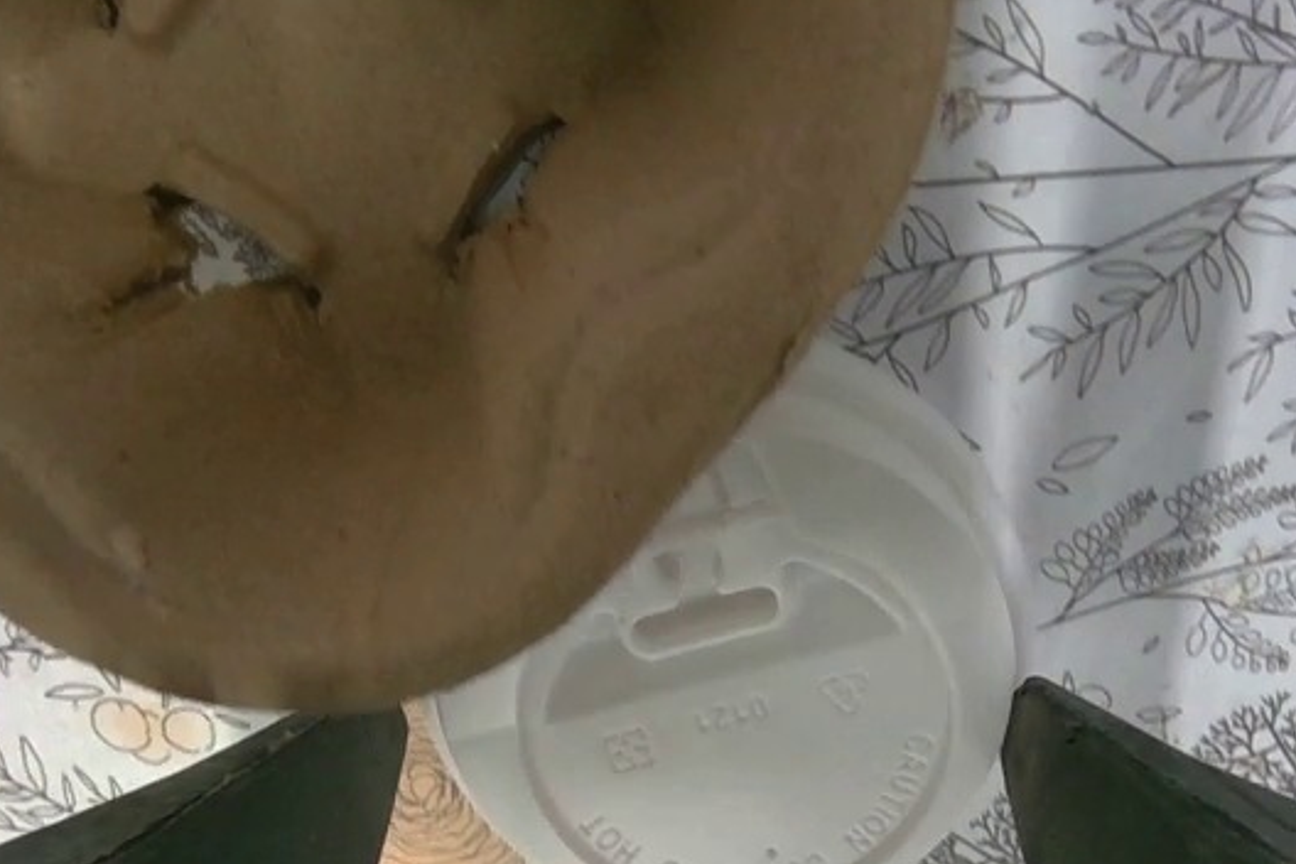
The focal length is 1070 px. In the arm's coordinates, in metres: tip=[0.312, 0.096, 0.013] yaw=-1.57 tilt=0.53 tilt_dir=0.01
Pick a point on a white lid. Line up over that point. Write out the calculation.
White lid: at (757, 708)
Going straight down, the gripper lands at: (696, 699)
Gap right in the picture ≈ 0.009 m
Gap up in the picture ≈ 0.000 m
Picture right, in the arm's axes = (cos(yaw), sin(yaw)) = (cos(-1.57), sin(-1.57)) = (0.001, -1.000)
Picture up, in the arm's axes = (-sin(yaw), cos(yaw)) = (1.000, 0.001)
Move = gap right × picture right + gap up × picture up = 0.009 × (0.001, -1.000) + 0.000 × (1.000, 0.001) = (0.000, -0.009) m
Target = tip + move = (0.312, 0.096) + (0.000, -0.009) = (0.312, 0.087) m
Length of the move = √(0.000² + (-0.009)²) = 0.009 m
Lined up to begin with (within 0.02 m)? 0.009 < 0.02, so yes
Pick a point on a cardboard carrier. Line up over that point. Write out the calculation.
Cardboard carrier: at (266, 288)
Going straight down, the gripper lands at: (696, 699)
Gap right in the picture ≈ -0.050 m
Gap up in the picture ≈ 0.057 m
Picture right, in the arm's axes = (cos(yaw), sin(yaw)) = (cos(-1.57), sin(-1.57)) = (0.001, -1.000)
Picture up, in the arm's axes = (-sin(yaw), cos(yaw)) = (1.000, 0.001)
Move = gap right × picture right + gap up × picture up = -0.050 × (0.001, -1.000) + 0.057 × (1.000, 0.001) = (0.057, 0.050) m
Target = tip + move = (0.312, 0.096) + (0.057, 0.050) = (0.369, 0.146) m
Length of the move = √(0.057² + 0.050²) = 0.076 m
Lined up to begin with (within 0.02 m)? 0.076 ≥ 0.02, so no
